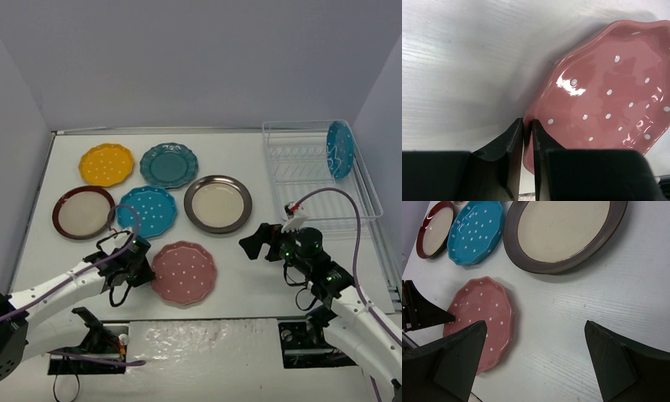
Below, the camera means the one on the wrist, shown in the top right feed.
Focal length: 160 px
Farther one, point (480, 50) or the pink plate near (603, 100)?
The pink plate near (603, 100) is the farther one.
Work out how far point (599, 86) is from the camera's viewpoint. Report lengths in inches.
Roughly 6in from the viewpoint.
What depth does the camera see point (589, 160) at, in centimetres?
It's roughly 3cm from the lens.
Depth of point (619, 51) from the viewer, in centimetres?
Around 15cm.
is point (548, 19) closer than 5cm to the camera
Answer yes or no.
No
